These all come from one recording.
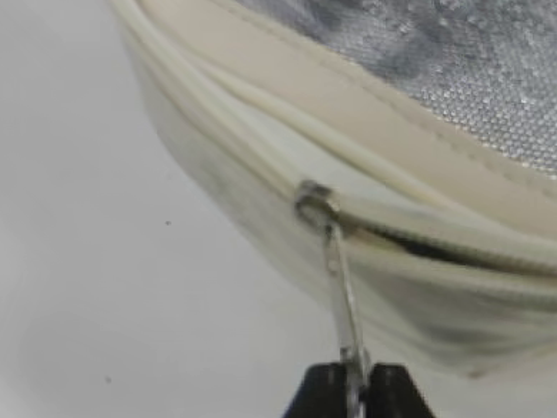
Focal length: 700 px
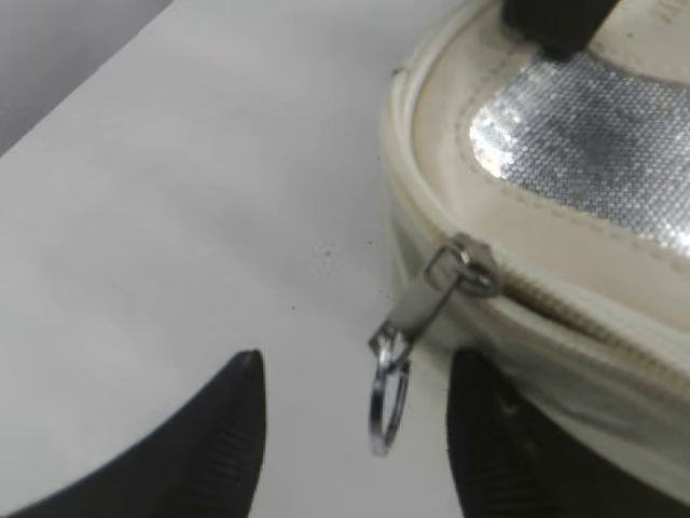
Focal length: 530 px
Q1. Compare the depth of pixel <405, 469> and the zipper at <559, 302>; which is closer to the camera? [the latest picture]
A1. The zipper at <559, 302>

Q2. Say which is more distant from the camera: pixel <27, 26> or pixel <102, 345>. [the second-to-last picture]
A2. Pixel <27, 26>

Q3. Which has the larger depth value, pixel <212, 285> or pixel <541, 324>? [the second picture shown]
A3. Pixel <212, 285>

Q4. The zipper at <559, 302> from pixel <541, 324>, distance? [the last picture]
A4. 0.5 centimetres

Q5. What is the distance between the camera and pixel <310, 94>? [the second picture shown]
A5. 31.5 centimetres

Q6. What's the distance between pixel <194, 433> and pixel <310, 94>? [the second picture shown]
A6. 26.1 centimetres

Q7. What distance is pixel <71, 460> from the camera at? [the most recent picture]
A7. 22.9 centimetres

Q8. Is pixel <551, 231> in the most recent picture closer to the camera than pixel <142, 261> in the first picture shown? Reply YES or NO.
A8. YES

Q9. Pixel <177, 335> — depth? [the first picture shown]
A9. 27.1 centimetres

